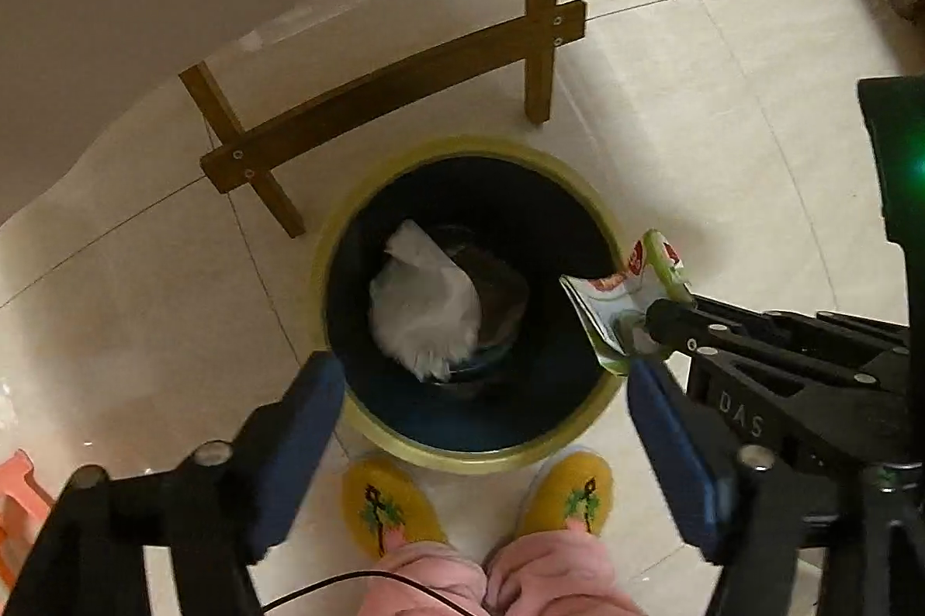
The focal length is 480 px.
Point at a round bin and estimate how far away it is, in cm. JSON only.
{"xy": [521, 207], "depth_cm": 41.4}
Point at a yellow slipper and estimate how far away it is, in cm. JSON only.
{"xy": [388, 512], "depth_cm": 46.6}
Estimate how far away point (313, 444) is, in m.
0.095
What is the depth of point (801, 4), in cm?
70.5
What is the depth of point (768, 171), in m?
0.636
